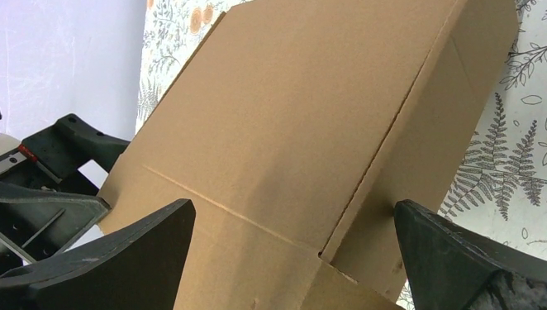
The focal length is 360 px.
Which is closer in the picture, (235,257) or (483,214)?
(235,257)

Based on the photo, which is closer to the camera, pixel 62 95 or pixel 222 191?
pixel 222 191

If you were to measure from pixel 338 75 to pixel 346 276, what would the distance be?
94mm

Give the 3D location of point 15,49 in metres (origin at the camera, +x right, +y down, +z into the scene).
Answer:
(-0.465, -0.191, 0.674)

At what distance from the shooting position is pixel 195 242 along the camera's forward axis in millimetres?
183

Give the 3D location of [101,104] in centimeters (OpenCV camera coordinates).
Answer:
(-36.0, -10.5, 77.3)

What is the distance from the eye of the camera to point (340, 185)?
0.139 metres

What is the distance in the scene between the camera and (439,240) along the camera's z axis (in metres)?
0.100

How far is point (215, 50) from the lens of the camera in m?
0.288

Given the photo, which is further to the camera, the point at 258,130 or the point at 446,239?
the point at 258,130

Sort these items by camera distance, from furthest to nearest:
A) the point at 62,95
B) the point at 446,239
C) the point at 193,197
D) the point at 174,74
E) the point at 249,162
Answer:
1. the point at 62,95
2. the point at 174,74
3. the point at 193,197
4. the point at 249,162
5. the point at 446,239

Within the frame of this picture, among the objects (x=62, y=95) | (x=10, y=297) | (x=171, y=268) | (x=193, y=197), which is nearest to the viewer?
(x=10, y=297)

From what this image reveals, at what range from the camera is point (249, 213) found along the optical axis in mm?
166

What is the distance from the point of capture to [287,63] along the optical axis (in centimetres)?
20.7

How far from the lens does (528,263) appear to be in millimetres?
76

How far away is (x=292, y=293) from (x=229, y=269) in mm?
39

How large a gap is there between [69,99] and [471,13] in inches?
30.18

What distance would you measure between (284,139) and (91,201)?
18.4 cm

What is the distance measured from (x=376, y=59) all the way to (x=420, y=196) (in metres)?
0.066

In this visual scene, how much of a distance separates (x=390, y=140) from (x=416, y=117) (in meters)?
0.017

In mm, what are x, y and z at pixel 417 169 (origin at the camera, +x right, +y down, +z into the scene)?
(63, 6, 152)

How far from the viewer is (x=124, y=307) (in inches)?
3.62

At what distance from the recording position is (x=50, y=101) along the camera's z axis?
2.362 feet
